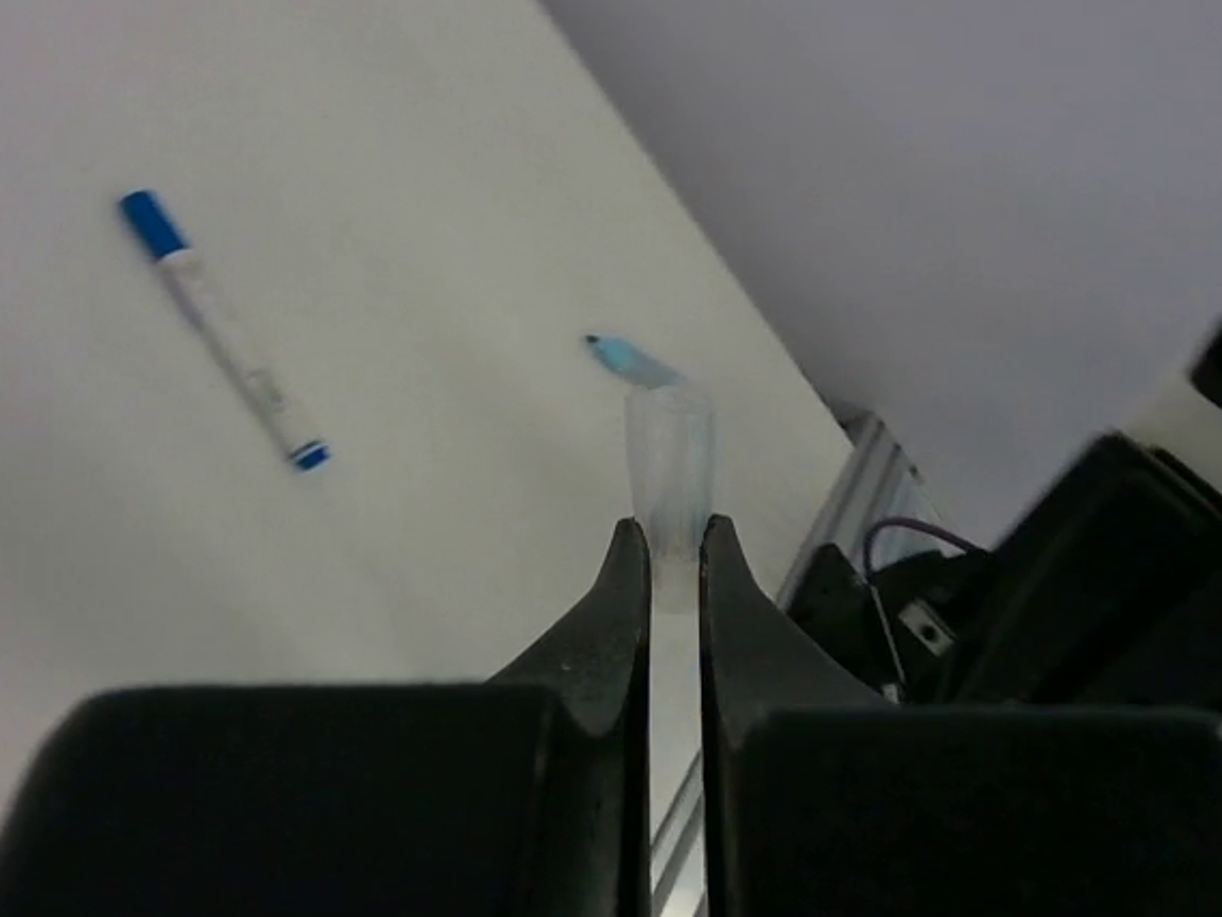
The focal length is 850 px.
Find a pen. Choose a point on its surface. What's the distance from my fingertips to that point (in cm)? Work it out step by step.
Where the fingertips would meet: pixel (675, 537), depth: about 14.9 cm
Pen: pixel (179, 265), depth: about 37.3 cm
Forward = object depth - fingertip depth = 37.3 - 14.9 = 22.4 cm
Right of the fingertips: about -22.4 cm
Down from the fingertips: about -9.3 cm
Straight-line distance = sqrt(forward^2 + right^2 + down^2) = sqrt(22.4^2 + (-22.4)^2 + (-9.3)^2) = 33.0 cm
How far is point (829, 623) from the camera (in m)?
0.569
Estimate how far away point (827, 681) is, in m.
0.083
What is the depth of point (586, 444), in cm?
53.1
